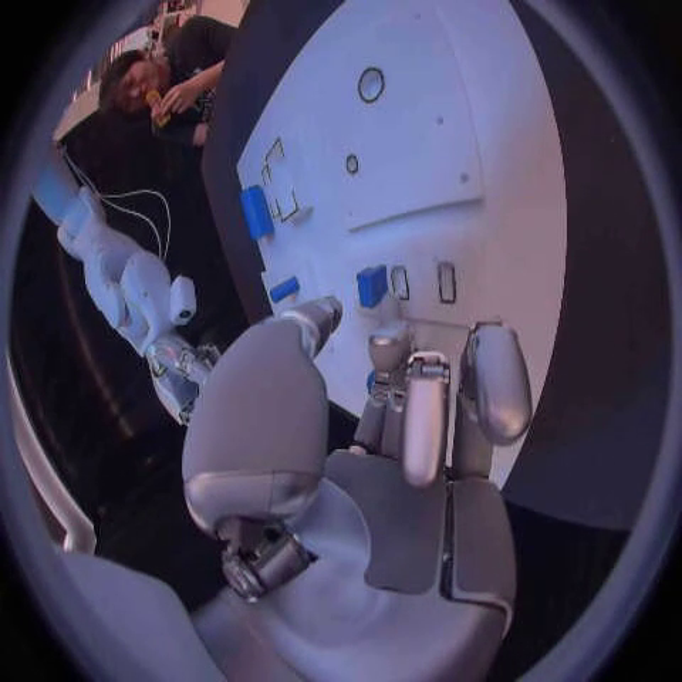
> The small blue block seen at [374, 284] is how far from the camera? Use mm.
132 millimeters
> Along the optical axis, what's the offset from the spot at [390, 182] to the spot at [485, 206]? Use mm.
-29 millimeters
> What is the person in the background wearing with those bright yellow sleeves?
The person's clothing is dark, and it does not have bright yellow sleeves.
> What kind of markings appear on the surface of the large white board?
Dark outlines of simple shapes
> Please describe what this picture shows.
A grey robotic hand is seen over a white board with blue blocks on it, while another robot arm and a person in dark clothing are visible on the left.
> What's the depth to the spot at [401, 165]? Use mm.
99 millimeters
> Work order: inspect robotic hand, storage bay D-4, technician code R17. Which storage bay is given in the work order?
The work order gives storage bay D-4.
